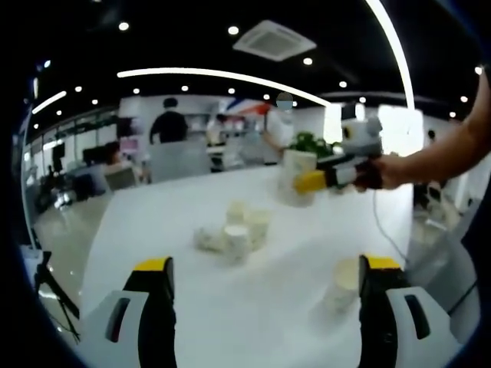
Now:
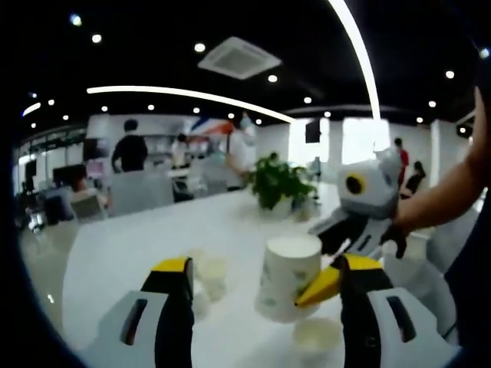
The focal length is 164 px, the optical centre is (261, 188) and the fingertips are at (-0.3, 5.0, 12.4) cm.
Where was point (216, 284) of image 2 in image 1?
[260, 233]
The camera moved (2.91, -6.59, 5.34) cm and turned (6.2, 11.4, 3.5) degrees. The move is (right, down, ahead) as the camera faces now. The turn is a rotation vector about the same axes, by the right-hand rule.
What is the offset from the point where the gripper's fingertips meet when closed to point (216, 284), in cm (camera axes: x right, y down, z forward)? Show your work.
Same point in image 1: (260, 233)
Lens distortion: too large to triangulate
Estimated depth: about 30.7 cm
Right of the camera: about -10.0 cm
Down from the camera: about 21.3 cm
Offset = (right, down, depth) - fingertips = (-10.0, 21.3, 30.7) - (-0.3, 5.0, 12.4) = (-9.7, 16.3, 18.3) cm
Would the fingertips close on that exact spot? no
